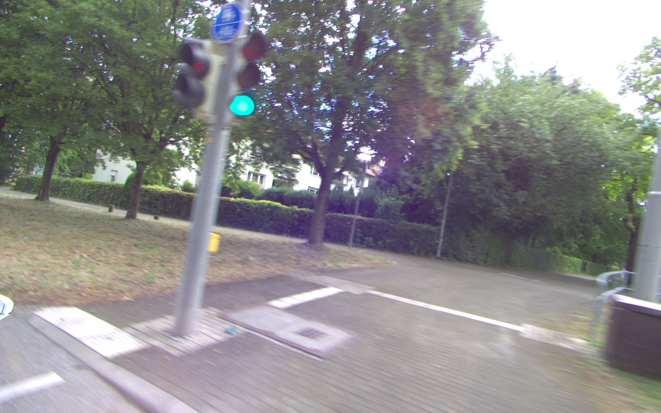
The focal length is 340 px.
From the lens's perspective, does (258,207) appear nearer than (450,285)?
No

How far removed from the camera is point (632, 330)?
4090mm

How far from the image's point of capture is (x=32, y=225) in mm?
8279

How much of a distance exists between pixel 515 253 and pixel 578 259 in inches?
711

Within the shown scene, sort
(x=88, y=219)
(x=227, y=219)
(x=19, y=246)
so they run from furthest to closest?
(x=227, y=219), (x=88, y=219), (x=19, y=246)

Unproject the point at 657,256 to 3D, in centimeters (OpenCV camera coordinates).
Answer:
(665, 81, 694)

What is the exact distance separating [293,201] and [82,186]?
1621 centimetres

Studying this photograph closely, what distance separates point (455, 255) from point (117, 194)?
66.9ft

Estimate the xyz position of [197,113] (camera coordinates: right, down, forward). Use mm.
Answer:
(-1459, -1065, 3688)

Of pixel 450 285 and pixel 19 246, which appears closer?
pixel 19 246

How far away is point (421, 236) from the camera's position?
16159 millimetres

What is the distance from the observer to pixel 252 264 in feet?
25.2

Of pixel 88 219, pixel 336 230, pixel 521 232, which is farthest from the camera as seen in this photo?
pixel 521 232

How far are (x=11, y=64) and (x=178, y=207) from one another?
11.8 metres

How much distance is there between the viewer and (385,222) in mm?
16548

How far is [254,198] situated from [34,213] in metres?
10.3

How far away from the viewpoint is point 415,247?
16109mm

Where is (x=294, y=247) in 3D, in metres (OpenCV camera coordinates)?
(-1.15, 0.94, 10.40)

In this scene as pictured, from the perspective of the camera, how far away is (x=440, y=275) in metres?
10.2

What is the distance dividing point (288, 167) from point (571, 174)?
1365 centimetres

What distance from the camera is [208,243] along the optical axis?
3600 mm

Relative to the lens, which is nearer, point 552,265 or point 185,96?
point 185,96

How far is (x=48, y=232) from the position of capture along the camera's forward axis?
7.63 m
